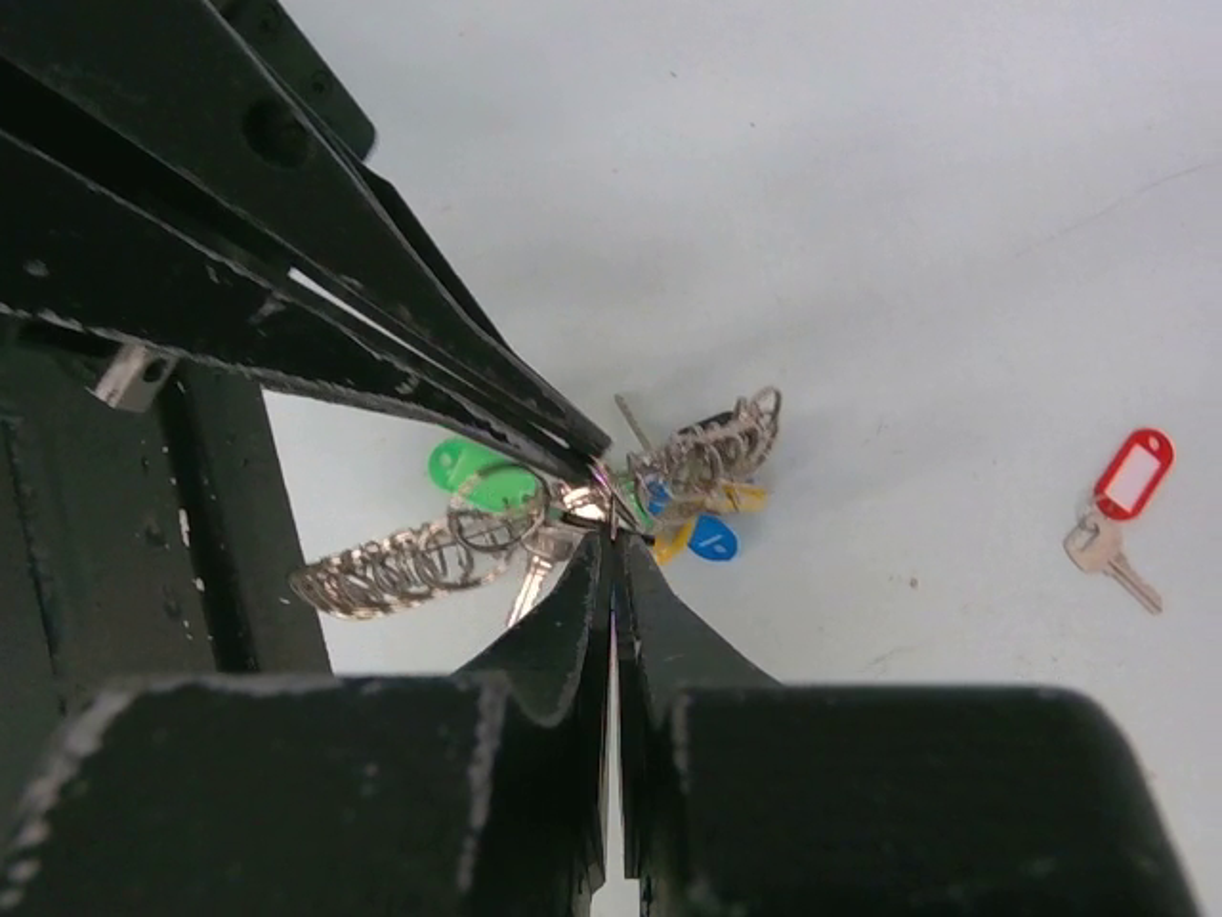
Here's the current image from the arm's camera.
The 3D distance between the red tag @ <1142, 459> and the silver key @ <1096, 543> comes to 0.05 m.
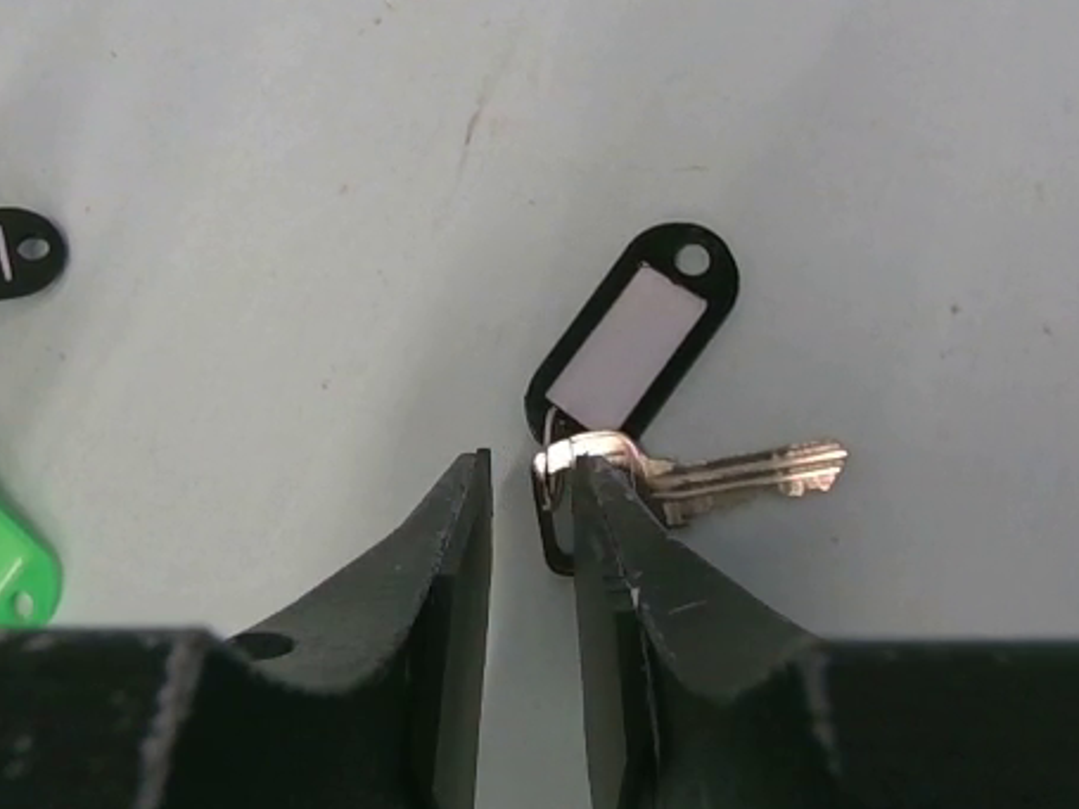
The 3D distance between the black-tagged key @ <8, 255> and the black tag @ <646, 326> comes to 0.14 m.
